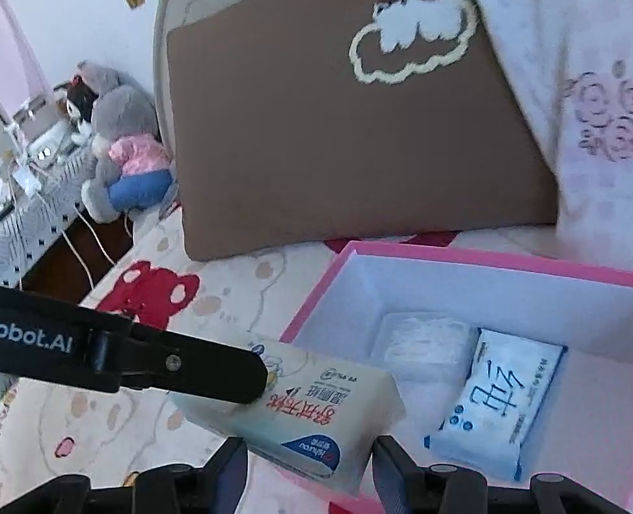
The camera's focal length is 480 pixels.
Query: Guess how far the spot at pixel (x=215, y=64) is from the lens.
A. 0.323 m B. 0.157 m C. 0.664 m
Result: C
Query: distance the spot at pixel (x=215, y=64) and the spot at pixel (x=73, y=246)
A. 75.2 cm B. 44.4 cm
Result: A
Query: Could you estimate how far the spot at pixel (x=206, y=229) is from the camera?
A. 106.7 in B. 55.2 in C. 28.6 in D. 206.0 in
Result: C
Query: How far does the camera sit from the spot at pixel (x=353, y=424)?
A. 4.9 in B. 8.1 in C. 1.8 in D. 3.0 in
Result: A
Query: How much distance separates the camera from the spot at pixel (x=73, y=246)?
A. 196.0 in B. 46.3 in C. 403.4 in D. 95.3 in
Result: B
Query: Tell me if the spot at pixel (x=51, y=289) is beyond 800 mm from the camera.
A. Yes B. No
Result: A
